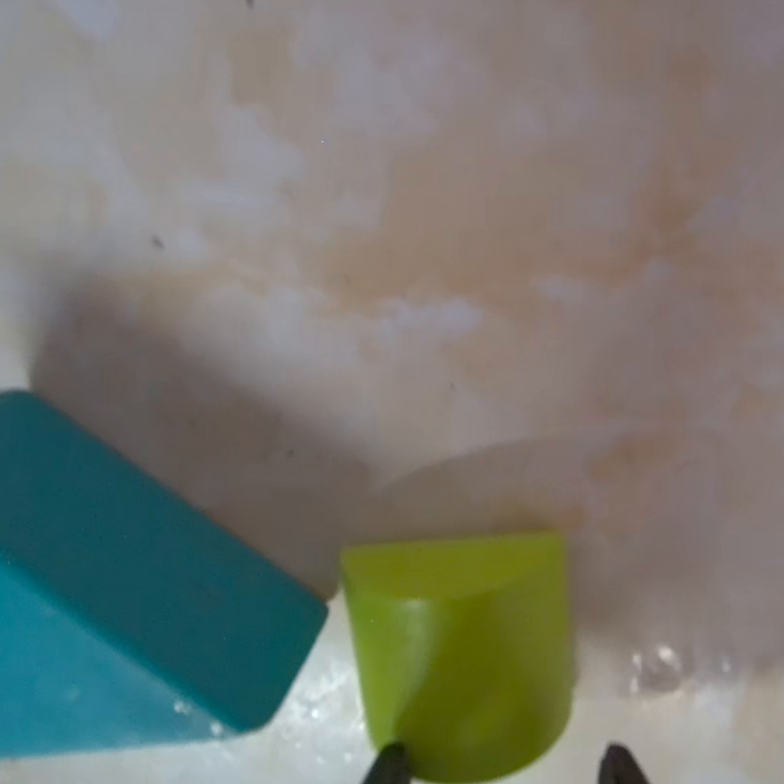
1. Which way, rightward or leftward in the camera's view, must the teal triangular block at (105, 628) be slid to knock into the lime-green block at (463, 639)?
rightward
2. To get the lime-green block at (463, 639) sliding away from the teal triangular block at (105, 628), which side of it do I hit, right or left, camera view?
left
